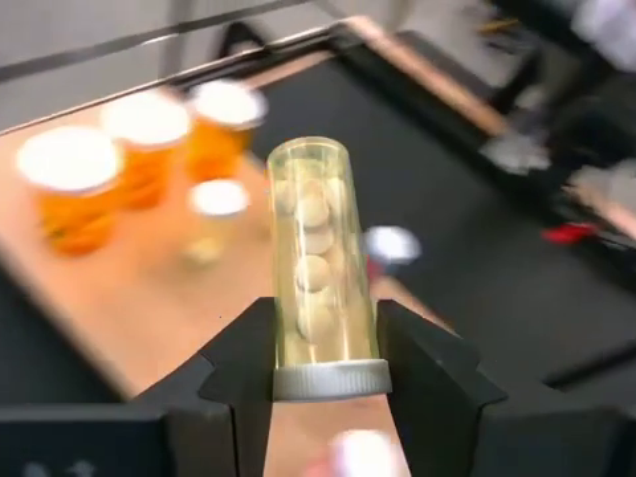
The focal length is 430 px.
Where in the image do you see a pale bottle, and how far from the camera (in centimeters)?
(317, 272), 9.4 centimeters

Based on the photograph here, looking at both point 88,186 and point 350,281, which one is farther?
point 88,186

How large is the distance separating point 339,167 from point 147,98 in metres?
0.215

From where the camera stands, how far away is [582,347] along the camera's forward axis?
469 mm

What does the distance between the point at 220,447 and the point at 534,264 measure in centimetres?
54.3

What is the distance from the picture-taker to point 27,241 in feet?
0.822

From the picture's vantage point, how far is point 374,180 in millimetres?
501

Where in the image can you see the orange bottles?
[81, 187]

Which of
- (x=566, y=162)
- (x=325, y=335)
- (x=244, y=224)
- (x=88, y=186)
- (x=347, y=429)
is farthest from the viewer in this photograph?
(x=566, y=162)

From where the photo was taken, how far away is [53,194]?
0.216 m

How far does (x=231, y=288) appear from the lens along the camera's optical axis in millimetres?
292

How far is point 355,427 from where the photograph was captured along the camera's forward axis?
0.879 feet

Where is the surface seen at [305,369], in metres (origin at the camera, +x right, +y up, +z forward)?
(-0.003, -0.026, 0.085)

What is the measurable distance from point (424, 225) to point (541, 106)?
42.0 centimetres

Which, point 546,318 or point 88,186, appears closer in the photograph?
point 88,186

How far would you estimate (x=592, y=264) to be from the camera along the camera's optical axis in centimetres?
57.5

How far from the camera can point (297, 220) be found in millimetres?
100

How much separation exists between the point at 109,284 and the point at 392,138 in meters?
0.418

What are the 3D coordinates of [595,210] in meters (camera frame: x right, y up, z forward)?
(0.386, 0.040, 0.622)
